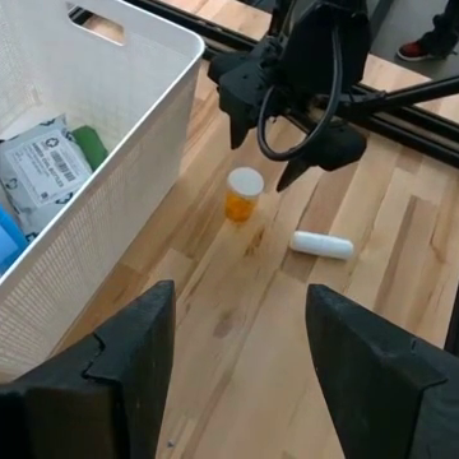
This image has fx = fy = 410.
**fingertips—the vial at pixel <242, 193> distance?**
16.1 in

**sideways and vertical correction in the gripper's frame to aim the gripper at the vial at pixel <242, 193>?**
right 1.1 in / down 2.9 in

